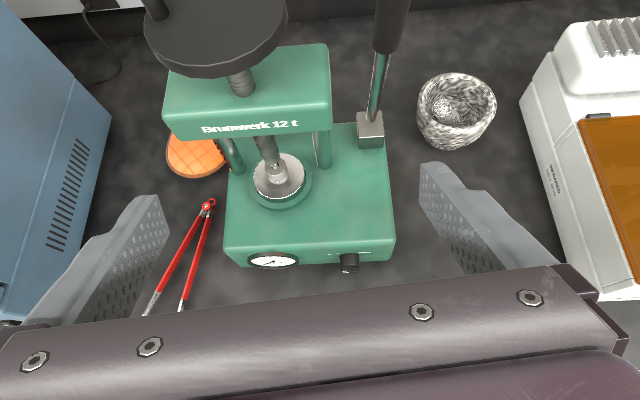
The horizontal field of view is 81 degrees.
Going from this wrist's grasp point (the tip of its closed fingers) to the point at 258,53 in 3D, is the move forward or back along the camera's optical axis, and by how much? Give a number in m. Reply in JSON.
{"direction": "forward", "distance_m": 0.129}

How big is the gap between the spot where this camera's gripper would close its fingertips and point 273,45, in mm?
185

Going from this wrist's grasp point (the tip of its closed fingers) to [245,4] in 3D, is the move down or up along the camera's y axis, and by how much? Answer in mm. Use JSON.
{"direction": "up", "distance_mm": 160}

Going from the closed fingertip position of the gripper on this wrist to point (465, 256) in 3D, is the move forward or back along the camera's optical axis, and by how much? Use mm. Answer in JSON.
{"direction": "back", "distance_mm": 42}

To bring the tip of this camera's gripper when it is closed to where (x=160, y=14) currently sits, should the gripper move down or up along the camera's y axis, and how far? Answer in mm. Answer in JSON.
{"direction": "up", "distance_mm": 149}

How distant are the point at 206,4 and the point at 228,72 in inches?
2.74

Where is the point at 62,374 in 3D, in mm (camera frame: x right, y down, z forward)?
(-45, 30, 65)

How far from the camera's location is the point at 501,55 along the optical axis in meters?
0.788

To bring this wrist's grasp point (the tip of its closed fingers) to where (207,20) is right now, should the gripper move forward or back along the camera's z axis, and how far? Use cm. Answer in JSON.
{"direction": "forward", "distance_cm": 14.1}

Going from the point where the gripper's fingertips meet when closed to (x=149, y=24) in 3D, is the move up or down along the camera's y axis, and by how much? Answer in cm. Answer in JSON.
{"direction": "up", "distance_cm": 14.3}

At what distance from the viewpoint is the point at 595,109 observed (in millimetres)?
558

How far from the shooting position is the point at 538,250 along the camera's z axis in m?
0.102

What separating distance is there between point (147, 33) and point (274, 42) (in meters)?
0.104

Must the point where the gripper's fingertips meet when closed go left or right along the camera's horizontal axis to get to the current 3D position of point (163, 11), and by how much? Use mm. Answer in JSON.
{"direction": "left", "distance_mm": 115}

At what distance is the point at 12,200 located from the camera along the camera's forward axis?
0.543 meters

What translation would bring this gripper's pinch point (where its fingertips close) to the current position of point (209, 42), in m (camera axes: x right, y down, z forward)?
(-0.075, -0.123, 0.131)

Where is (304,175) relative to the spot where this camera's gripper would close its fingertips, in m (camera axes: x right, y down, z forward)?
(-0.012, -0.036, 0.406)

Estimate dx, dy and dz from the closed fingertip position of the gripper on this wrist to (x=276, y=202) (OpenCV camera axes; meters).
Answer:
(-0.054, 0.004, 0.406)

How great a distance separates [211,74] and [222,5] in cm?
6.6

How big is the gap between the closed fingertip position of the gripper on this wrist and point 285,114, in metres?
0.243
